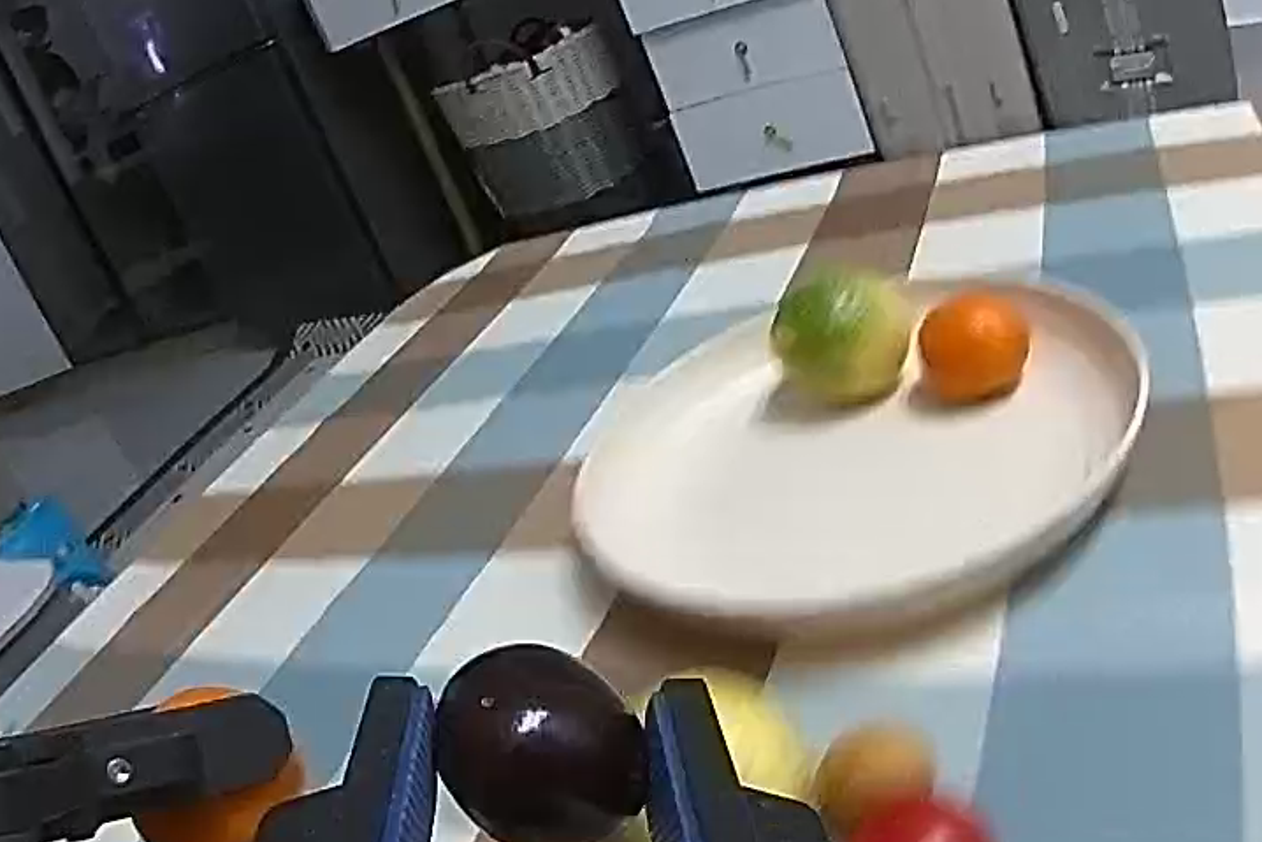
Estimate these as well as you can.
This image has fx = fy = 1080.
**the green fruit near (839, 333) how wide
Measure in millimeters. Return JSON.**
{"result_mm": 53}

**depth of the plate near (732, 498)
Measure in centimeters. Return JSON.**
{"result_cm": 39.2}

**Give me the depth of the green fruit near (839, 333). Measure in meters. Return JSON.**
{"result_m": 0.392}

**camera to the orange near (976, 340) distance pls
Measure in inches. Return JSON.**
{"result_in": 14.3}

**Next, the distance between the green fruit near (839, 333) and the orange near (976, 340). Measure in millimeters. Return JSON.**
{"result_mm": 53}

